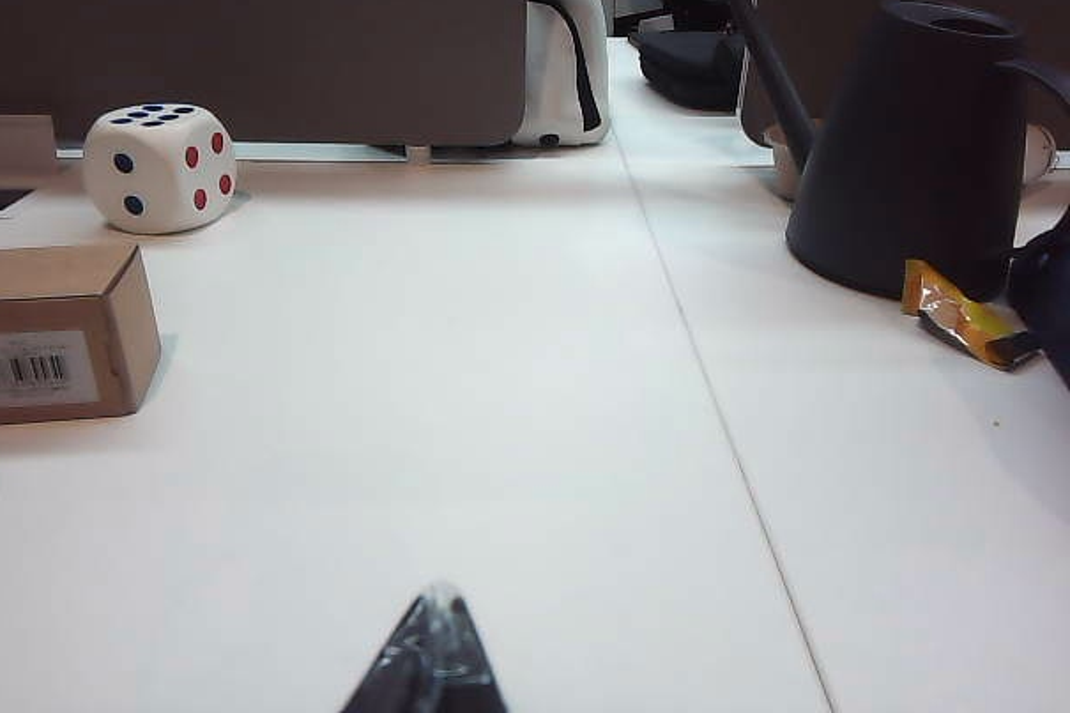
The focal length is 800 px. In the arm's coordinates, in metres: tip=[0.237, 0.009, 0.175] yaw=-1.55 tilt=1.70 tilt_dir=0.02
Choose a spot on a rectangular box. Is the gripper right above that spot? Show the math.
Rectangular box: at (46, 328)
Spot straight below the gripper: below the picture
Error right in the picture ≈ -0.212 m
Error up in the picture ≈ 0.259 m
Picture right, in the arm's axes = (cos(yaw), sin(yaw)) = (cos(-1.55), sin(-1.55)) = (0.021, -1.000)
Picture up, in the arm's axes = (-sin(yaw), cos(yaw)) = (1.000, 0.021)
Move = error right × picture right + error up × picture up = -0.212 × (0.021, -1.000) + 0.259 × (1.000, 0.021) = (0.255, 0.217) m
Target = tip + move = (0.237, 0.009) + (0.255, 0.217) = (0.492, 0.226) m
Length of the move = √(0.255² + 0.217²) = 0.335 m
Lined up (within 0.02 m)? 0.335 ≥ 0.02, so no
